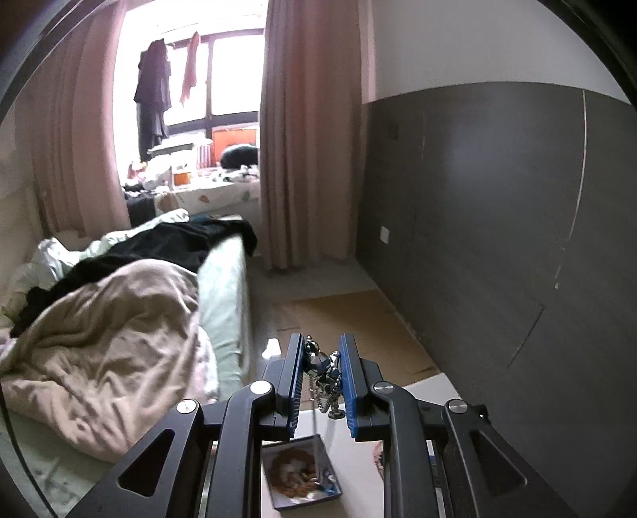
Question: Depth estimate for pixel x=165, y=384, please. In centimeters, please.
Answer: 39.9 cm

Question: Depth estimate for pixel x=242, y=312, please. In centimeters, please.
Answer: 82.1 cm

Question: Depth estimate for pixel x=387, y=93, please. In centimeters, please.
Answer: 110.8 cm

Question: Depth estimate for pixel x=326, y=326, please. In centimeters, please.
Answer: 128.9 cm

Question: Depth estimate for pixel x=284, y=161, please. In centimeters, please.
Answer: 135.4 cm

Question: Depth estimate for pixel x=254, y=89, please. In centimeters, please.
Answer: 186.8 cm

